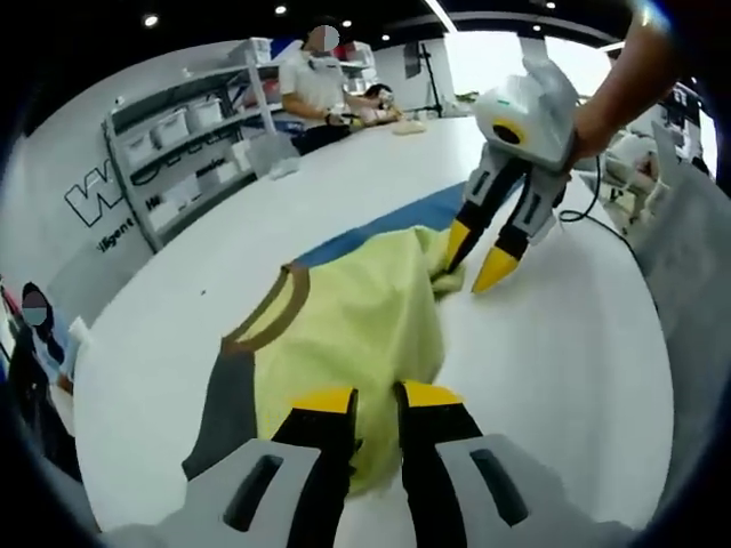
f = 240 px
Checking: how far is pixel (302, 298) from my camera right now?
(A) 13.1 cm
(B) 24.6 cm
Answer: (B)
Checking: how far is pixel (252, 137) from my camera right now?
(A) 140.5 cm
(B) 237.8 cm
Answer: (B)
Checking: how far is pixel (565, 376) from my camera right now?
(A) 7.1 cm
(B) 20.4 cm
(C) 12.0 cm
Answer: (C)
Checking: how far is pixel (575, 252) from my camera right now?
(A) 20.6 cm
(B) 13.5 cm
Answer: (A)
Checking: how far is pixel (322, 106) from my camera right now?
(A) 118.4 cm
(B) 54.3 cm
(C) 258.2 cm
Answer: (A)
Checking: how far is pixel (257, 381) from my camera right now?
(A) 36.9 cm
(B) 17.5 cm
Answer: (B)
